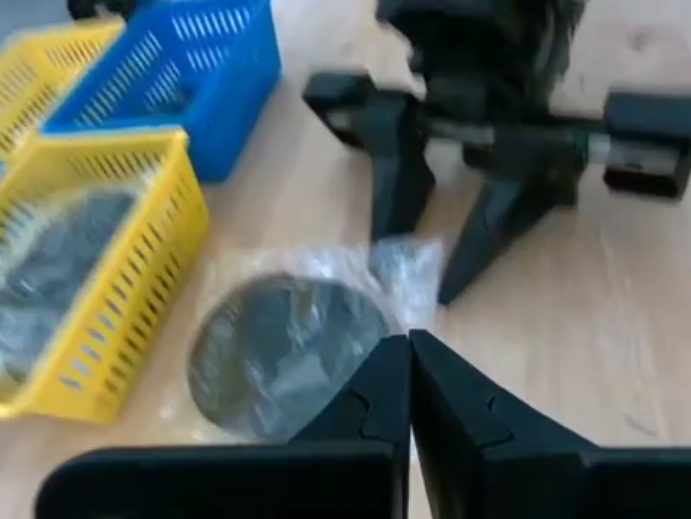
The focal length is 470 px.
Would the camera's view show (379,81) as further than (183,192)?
Yes

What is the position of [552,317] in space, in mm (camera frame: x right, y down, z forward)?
(88, 25, 195)

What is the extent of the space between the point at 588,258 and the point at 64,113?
1.049 ft

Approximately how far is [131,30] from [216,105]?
127 mm

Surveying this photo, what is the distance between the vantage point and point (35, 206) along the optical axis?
27.5 cm

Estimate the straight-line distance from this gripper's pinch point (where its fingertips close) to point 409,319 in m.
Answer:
0.104

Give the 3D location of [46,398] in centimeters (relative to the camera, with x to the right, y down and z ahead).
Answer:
(-11.6, 5.4, 18.2)

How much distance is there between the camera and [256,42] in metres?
0.327

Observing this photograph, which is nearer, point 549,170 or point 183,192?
point 549,170

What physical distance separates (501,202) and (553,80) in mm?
72

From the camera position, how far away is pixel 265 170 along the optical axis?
30.3 centimetres

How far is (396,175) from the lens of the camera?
0.223 meters

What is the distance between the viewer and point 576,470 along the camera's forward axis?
37 millimetres

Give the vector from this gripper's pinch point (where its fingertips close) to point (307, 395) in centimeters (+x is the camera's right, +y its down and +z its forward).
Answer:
(-3.0, 3.9, 9.2)

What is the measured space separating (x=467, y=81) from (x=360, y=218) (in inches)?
3.58

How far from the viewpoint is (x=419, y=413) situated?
0.089 meters

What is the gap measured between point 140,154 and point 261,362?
13.5cm

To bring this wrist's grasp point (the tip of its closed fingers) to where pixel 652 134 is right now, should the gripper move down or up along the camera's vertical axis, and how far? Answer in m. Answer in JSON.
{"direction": "up", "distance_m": 0.063}

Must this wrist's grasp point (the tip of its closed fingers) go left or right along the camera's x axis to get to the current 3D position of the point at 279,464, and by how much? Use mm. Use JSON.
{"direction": "left", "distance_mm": 19}

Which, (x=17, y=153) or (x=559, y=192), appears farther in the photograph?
(x=17, y=153)

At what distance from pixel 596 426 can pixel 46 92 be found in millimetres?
480

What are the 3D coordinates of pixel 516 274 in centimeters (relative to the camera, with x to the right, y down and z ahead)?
(7.8, 0.7, 21.1)

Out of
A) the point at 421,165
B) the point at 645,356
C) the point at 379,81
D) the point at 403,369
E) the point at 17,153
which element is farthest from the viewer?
the point at 379,81

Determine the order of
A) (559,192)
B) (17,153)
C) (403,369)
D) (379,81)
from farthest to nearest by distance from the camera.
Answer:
1. (379,81)
2. (17,153)
3. (559,192)
4. (403,369)

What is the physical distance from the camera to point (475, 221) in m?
0.197

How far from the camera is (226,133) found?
0.304 metres

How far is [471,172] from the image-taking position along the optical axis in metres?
0.256
